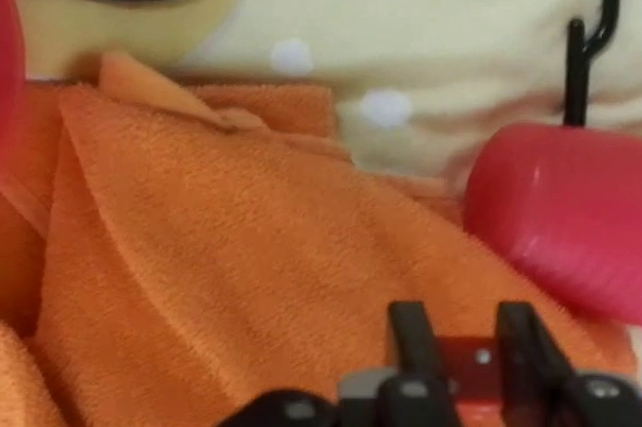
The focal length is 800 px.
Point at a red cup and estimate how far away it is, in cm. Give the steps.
Location: (607, 210)
Endpoints: (583, 309), (621, 136)
Size in pixels = sqrt((621 - 583)**2 + (309 - 136)**2) = 177 px
Real size ~ 6.5 cm
Depth = focal length * real size / size in pixels = 800 * 6.5 / 177 = 29.4 cm
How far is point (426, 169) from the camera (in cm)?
31.8
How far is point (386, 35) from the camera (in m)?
0.302
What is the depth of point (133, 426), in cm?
24.5
